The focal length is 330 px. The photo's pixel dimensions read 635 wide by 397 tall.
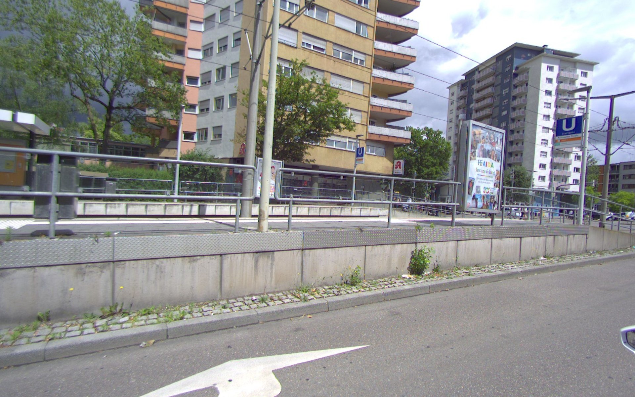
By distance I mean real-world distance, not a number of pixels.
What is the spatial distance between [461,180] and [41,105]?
3412cm

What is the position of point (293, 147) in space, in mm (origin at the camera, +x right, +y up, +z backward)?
(-2019, 3956, -24881)

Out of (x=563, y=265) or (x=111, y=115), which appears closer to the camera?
(x=563, y=265)

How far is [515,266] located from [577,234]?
4336 mm

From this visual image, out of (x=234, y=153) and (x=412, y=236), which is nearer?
(x=412, y=236)

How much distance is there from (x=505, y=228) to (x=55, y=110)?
34.2m

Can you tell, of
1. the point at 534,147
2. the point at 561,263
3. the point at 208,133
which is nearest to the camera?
the point at 561,263

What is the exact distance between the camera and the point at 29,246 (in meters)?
3.28

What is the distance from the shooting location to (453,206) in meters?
7.07

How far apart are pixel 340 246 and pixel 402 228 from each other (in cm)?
138

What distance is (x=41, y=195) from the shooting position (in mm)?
3433

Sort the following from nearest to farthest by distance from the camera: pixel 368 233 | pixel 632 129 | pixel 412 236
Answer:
pixel 368 233
pixel 412 236
pixel 632 129

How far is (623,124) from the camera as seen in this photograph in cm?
2340

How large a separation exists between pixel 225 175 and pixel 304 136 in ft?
33.1

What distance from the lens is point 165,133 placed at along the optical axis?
113 feet

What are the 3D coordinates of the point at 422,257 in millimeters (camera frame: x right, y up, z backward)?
(1895, -1003, -5999)

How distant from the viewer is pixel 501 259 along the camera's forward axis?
763 cm

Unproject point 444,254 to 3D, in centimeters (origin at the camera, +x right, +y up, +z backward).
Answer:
(253, -105, -661)

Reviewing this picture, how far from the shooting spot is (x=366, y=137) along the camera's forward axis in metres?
33.2

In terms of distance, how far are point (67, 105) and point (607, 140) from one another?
4498 centimetres

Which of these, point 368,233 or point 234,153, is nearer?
point 368,233

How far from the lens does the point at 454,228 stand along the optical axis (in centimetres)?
670

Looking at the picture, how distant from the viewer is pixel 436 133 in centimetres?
4329
